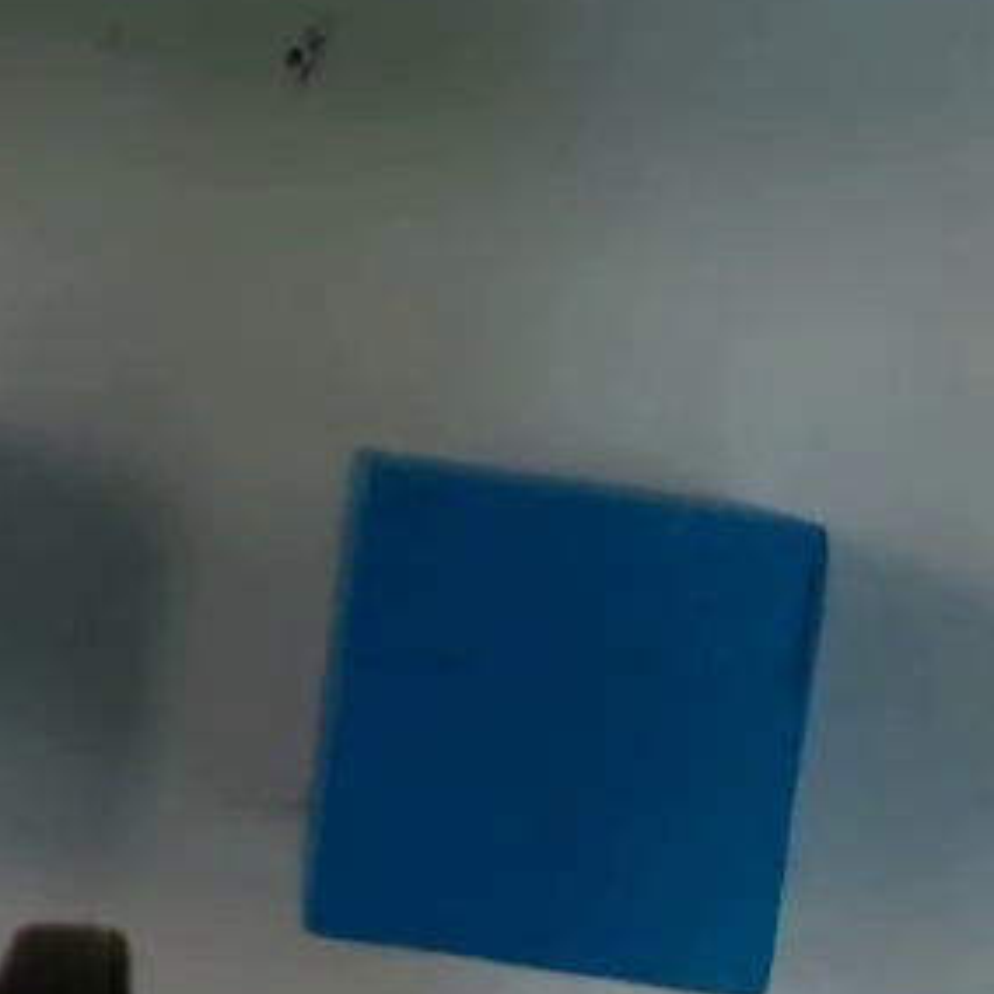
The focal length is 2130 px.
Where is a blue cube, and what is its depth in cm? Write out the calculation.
Position in the image: (568, 694)
Opposite edges: (528, 963), (596, 488)
Size in the image = √((596 - 528)² + (963 - 488)²) = 480 px
Actual size ≈ 5.0 cm
Distance = focal length × actual size / size in the image = 2130 × 5.0 / 480 = 22.2 cm
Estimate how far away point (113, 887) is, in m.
0.28
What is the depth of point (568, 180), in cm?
26.9
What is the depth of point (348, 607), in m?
0.22
